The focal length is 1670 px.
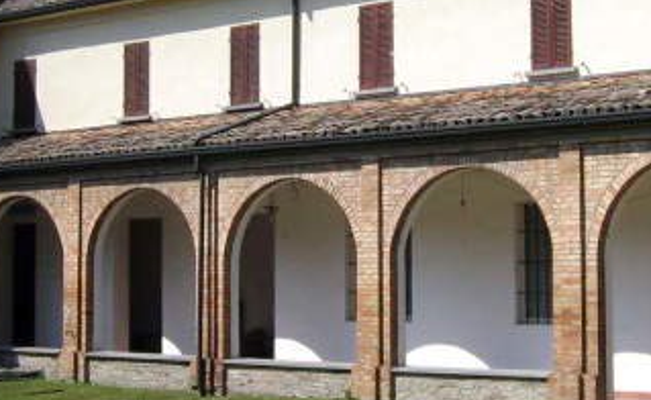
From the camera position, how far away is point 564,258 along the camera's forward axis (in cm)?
1906

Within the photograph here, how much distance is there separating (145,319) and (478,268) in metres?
7.77

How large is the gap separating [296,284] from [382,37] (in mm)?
4220

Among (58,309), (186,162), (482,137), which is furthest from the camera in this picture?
(58,309)

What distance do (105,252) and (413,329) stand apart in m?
5.51

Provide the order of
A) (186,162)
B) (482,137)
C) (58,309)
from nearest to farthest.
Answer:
(482,137)
(186,162)
(58,309)

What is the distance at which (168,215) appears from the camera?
27.1 m

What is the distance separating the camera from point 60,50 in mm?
28077

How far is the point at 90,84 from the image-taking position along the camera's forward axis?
27.5 meters

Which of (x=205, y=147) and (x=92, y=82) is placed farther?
(x=92, y=82)

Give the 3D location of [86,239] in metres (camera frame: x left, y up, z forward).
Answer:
(3.60, -0.60, 25.24)

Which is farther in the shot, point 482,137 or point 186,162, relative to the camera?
point 186,162

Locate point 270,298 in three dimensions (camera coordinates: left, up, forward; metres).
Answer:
(0.91, -1.63, 27.63)

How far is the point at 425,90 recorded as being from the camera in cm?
2241

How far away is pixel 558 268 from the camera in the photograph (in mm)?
19115

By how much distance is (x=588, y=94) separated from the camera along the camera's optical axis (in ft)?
63.9

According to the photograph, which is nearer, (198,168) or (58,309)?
(198,168)

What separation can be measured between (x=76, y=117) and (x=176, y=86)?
254 cm

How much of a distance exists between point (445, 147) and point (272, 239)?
7.00 metres

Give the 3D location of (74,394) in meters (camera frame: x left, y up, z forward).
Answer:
(3.42, -2.65, 22.88)

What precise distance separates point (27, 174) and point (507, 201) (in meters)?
8.17

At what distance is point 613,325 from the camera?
2072 centimetres

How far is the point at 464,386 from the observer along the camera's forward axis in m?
20.1
